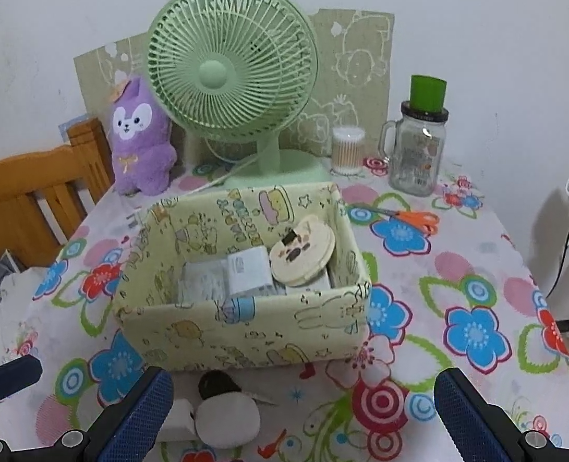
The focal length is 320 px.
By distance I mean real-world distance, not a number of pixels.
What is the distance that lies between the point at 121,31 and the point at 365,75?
454mm

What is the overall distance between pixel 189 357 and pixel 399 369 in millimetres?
188

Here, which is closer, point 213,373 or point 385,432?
point 385,432

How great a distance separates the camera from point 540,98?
1.518 feet

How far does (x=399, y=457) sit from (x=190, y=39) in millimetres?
447

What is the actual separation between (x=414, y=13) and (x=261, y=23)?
1.057ft

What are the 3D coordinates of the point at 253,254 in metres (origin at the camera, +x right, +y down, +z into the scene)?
(-0.033, 0.025, 0.341)

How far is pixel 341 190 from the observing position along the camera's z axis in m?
0.502

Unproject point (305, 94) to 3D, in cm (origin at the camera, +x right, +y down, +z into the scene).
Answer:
(2.2, -15.9, 34.8)

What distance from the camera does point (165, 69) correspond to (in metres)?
0.331

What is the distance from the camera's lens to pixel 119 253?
16.82 inches

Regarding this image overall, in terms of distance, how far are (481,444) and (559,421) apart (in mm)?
269

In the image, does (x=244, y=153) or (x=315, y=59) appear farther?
(x=244, y=153)

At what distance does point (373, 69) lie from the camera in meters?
0.499

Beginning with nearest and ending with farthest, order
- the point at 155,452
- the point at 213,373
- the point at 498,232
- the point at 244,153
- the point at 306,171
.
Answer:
the point at 155,452 < the point at 213,373 < the point at 498,232 < the point at 306,171 < the point at 244,153

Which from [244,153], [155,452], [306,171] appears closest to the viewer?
[155,452]

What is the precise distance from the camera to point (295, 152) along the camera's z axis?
1.868ft

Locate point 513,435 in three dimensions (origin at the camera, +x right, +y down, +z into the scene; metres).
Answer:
(0.060, 0.051, 0.054)

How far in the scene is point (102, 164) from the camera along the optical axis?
58.7 centimetres

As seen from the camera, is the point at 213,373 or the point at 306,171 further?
the point at 306,171

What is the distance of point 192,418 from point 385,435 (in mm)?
159

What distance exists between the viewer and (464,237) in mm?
396

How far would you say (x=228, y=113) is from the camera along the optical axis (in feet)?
1.178
